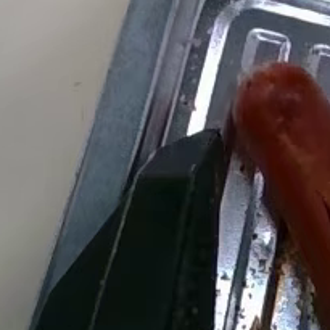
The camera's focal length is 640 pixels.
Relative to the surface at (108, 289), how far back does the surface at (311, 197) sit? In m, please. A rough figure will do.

Roughly 0.04 meters.

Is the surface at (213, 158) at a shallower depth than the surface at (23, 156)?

Yep.

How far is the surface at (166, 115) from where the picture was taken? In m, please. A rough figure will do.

Roughly 0.12 meters.

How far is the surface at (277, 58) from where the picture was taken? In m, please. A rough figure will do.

Roughly 0.13 meters.

